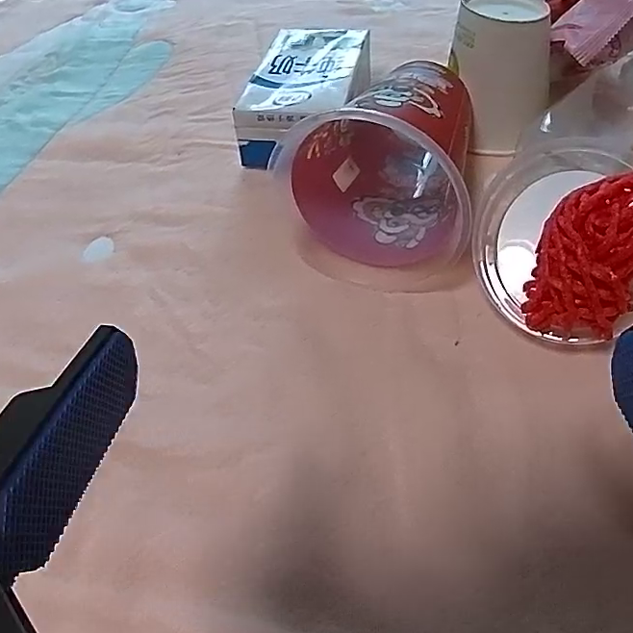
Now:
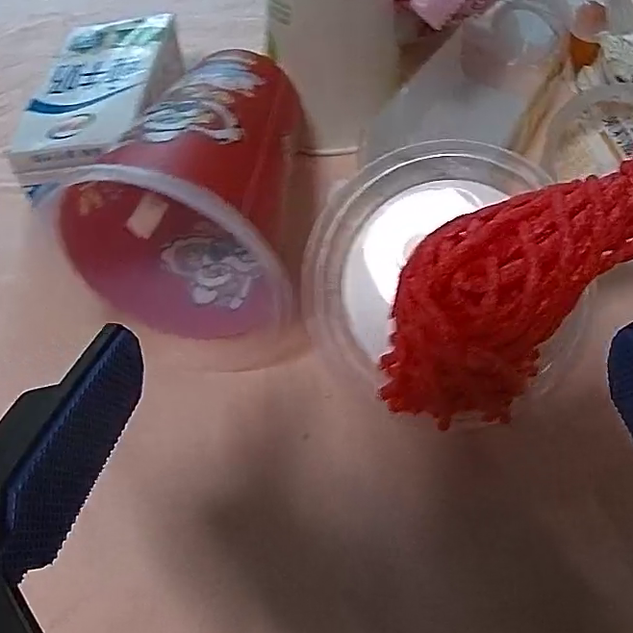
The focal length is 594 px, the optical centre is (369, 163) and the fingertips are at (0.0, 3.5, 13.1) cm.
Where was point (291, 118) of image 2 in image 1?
[468, 117]
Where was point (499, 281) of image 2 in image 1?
[620, 217]
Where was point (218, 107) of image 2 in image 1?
[425, 94]
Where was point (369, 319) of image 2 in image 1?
[514, 263]
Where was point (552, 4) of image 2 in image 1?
out of view
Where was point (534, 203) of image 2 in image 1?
out of view
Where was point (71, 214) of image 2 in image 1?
[302, 155]
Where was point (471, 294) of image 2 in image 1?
[599, 227]
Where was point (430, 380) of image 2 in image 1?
[565, 289]
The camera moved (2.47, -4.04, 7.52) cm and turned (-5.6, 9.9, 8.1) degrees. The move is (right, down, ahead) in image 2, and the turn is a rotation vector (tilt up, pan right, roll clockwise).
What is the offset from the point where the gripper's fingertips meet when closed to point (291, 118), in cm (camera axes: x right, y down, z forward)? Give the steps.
Match in image 1: (468, 117)
Lens distortion: small
Corrected for the turn = (468, 117) rotated by (5.6, -9.9, -8.1) degrees = (354, 53)
Shift in y = 53 − 118 = -65 px
Pixels from centre = 53 − 163 = -110 px
Depth = (focal length × move down − pixels from centre × move ahead) ÷ shift = (594 × (-4.04) − (-110) × 7.52) ÷ (-65) = (-2399.76 − (-827.2)) ÷ (-65) = -1572.56 ÷ (-65) = 24.2 cm
Right of the camera = (x − centre x) × depth ÷ focal length = (291 − 369) × 24.2 ÷ 594 = -3.2 cm
Down from the camera = (y − centre y) × depth ÷ focal length = (118 − 163) × 24.2 ÷ 594 = -1.8 cm
Offset = (right, down, depth) − fingertips = (-3.2, -1.8, 24.2) − (0.0, 3.5, 13.1) = (-3.2, -5.3, 11.1) cm
If I closed now, would that point be between the fingertips? no
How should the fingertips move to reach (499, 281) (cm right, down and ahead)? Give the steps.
Match in image 1: (620, 217)
Lens distortion: noticeable, but triangulation still works here
Corrected for the turn = (620, 217) rotated by (5.6, -9.9, -8.1) degrees = (507, 131)
Shift in y = 131 − 281 = -150 px
Pixels from centre = 131 − 163 = -32 px
Depth = (focal length × move down − pixels from centre × move ahead) ÷ shift = (594 × (-4.04) − (-32) × 7.52) ÷ (-150) = (-2399.76 − (-240.64)) ÷ (-150) = -2159.12 ÷ (-150) = 14.4 cm
Right of the camera ≈ 3.3 cm
Down from the camera ≈ 2.9 cm
Offset = (right, down, depth) − fingertips = (3.3, 2.9, 14.4) − (0.0, 3.5, 13.1) = (3.3, -0.6, 1.3) cm
If I closed now, would that point be between the fingertips? maybe
